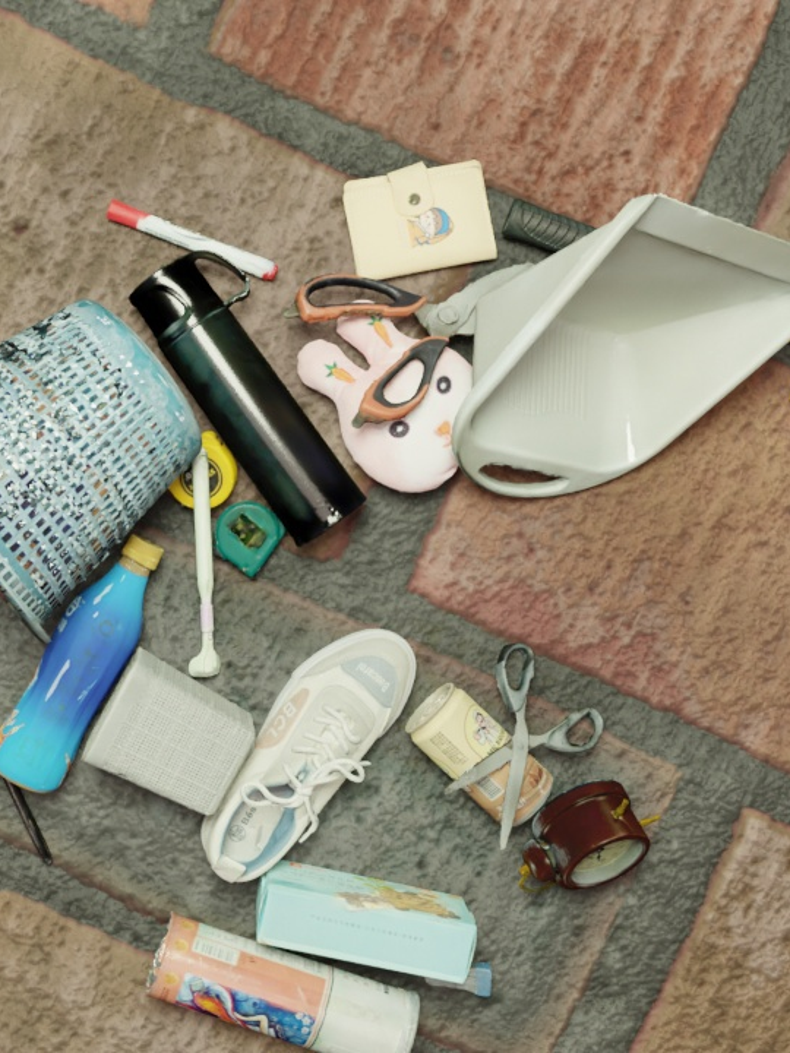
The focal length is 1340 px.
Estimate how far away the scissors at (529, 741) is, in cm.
107.0
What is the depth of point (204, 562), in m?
1.077
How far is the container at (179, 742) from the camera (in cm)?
107.7
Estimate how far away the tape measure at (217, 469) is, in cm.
109.4
